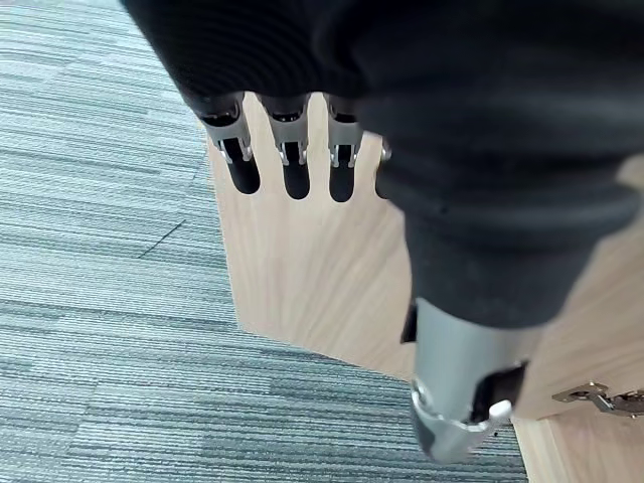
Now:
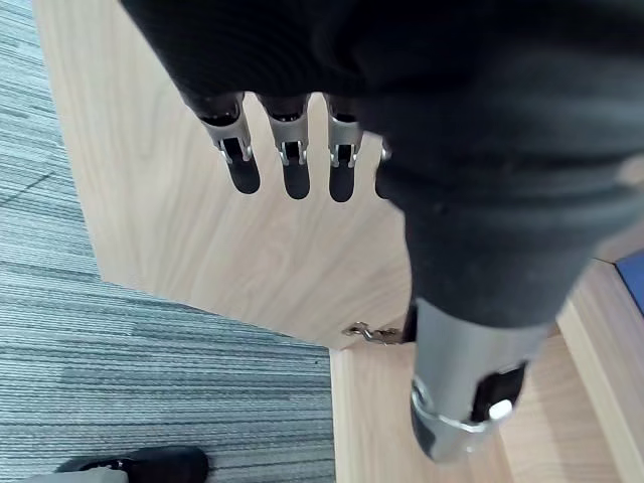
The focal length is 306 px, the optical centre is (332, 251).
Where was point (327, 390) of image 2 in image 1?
[520, 478]
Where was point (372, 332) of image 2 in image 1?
[611, 398]
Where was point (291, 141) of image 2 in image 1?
on the gripper
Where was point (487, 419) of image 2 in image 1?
on the gripper
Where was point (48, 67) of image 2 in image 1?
hidden
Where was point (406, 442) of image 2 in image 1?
out of view
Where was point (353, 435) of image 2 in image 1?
out of view
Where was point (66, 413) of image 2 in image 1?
out of view
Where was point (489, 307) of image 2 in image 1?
on the gripper
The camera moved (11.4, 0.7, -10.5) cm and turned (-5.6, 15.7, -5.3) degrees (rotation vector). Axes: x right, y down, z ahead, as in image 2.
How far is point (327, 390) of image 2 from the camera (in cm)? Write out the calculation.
In image 1: (520, 478)
Lens distortion: small
Corrected for the turn = (520, 478) rotated by (5.6, -15.7, 5.3) degrees = (395, 425)
Shift in x = 395 − 327 = 68 px
Pixels from centre = 395 − 332 = 63 px
Depth = (focal length × move right − pixels from centre × move ahead) / shift = (306 × 11.4 − 63 × (-10.5)) / 68 = (3488.4 − (-661.5)) / 68 = 4149.9 / 68 = 61.0 cm
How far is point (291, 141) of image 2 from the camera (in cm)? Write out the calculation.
In image 1: it moves with the camera, so can't triangulate
Depth ≈ 14.8 cm
